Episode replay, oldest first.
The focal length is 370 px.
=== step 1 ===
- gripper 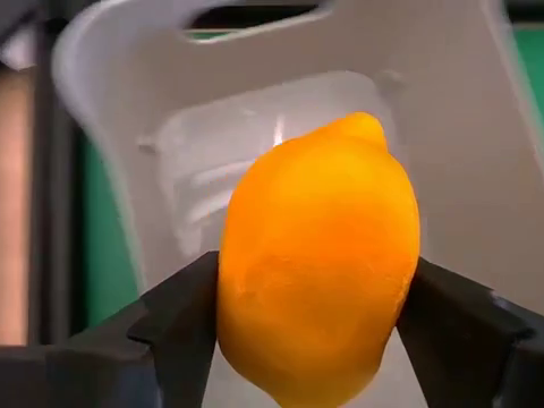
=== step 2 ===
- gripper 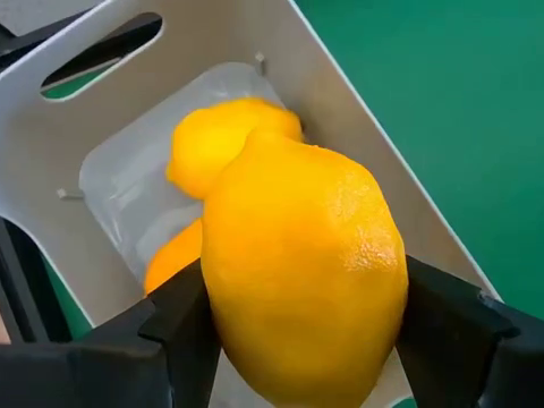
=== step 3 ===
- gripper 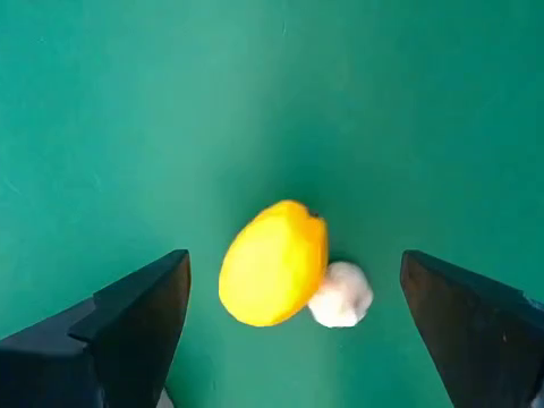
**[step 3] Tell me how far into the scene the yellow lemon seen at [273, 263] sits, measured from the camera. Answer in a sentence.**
The z-distance from the camera to the yellow lemon seen at [273, 263] is 17.6 cm.

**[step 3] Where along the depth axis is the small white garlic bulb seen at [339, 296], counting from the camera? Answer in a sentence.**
Seen from the camera, the small white garlic bulb seen at [339, 296] lies at a depth of 19.4 cm.

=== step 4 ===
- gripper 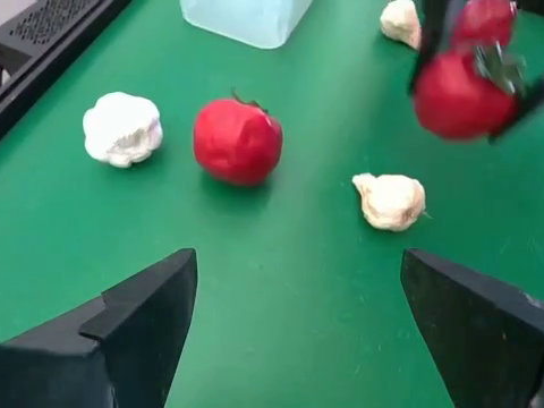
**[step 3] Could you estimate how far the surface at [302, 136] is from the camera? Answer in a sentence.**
From where the picture was taken, the surface at [302, 136] is about 20.4 cm away.

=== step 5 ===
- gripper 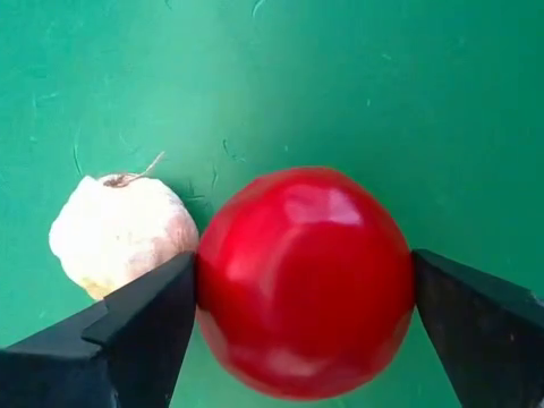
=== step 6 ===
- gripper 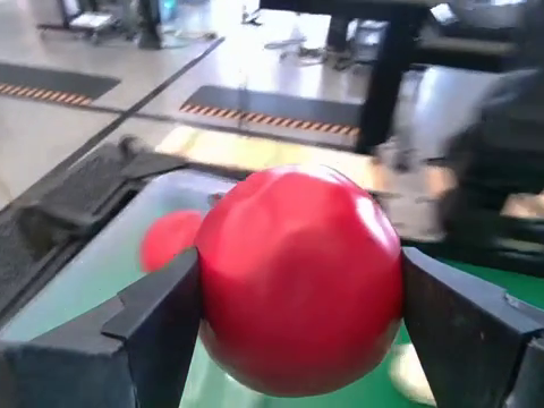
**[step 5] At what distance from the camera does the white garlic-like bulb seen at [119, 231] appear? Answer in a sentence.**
From where the picture was taken, the white garlic-like bulb seen at [119, 231] is about 10.2 cm away.

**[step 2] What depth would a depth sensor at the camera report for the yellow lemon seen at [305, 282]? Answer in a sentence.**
The camera is separated from the yellow lemon seen at [305, 282] by 7.4 cm.

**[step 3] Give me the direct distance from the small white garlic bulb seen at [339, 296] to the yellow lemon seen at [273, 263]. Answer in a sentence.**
The small white garlic bulb seen at [339, 296] and the yellow lemon seen at [273, 263] sit about 4.4 cm from each other.

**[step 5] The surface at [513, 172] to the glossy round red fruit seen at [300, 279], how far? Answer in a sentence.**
From the surface at [513, 172] to the glossy round red fruit seen at [300, 279] it is 10.6 cm.

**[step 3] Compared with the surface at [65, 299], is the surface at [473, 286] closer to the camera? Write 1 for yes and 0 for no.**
1

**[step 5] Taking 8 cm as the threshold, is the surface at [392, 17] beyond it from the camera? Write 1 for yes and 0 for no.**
1

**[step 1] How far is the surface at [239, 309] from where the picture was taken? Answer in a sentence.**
Looking through the camera, the surface at [239, 309] is about 8.1 cm away.

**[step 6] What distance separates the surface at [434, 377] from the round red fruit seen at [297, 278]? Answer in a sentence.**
The distance of the surface at [434, 377] from the round red fruit seen at [297, 278] is about 4.0 cm.

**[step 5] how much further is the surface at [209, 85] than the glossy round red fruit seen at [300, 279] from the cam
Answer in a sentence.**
The range offset of the surface at [209, 85] beyond the glossy round red fruit seen at [300, 279] is 5.1 cm.

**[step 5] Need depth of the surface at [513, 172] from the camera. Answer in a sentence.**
The estimated depth of the surface at [513, 172] from the camera is 14.2 cm.

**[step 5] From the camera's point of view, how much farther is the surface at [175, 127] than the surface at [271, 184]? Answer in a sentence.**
The front-to-back separation from the surface at [271, 184] back to the surface at [175, 127] is 3.9 cm.

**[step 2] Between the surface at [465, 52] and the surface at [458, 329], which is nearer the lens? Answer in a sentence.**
Between the surface at [458, 329] and the surface at [465, 52], the one that comes first in depth is the surface at [458, 329].

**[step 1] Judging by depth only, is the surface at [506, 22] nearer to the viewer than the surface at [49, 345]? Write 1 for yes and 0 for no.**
0

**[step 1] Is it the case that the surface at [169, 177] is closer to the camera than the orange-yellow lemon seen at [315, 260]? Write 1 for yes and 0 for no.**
0

